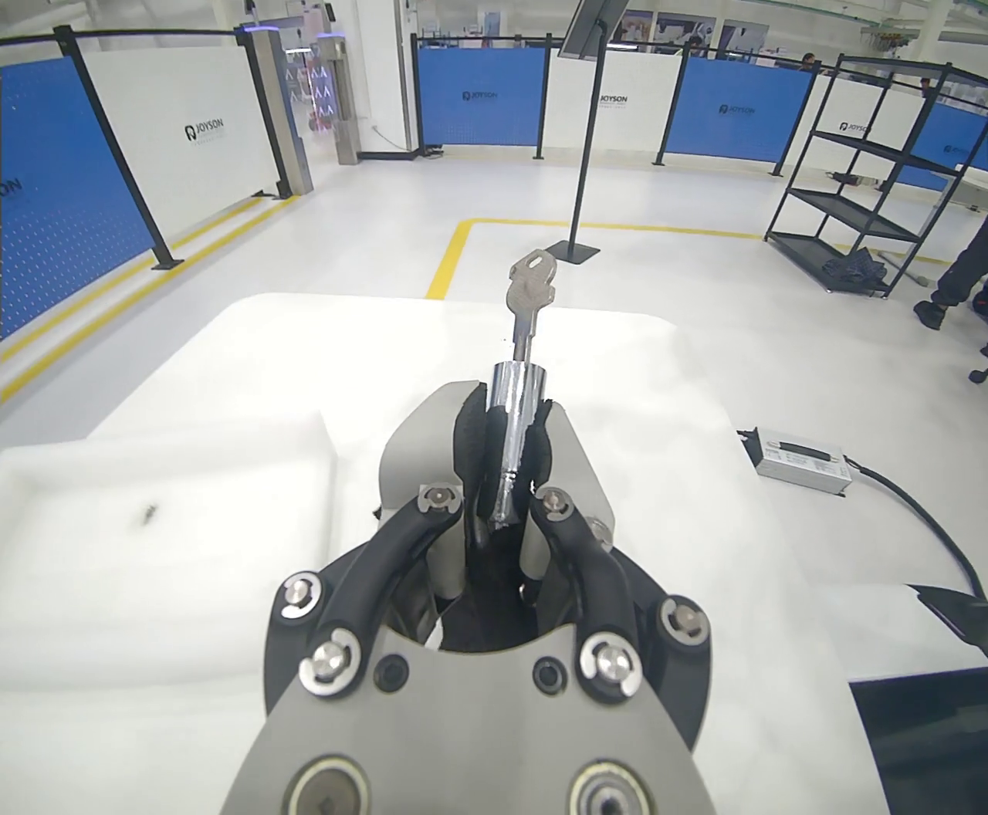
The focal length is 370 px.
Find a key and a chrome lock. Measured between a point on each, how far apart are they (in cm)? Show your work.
Key: at (530, 288), depth ≈ 12.7 cm
Chrome lock: at (515, 394), depth ≈ 11.7 cm
Gap in the image plane ≈ 3.8 cm
Depth gap = 12.7 - 11.7 = 1.0 cm
Straight-line distance = sqrt(gap in the image plane^2 + depth gap^2) = sqrt(3.8^2 + 1.0^2) = 3.9 cm
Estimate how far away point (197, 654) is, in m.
0.193
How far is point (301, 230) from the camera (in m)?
2.652
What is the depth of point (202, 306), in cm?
184.1
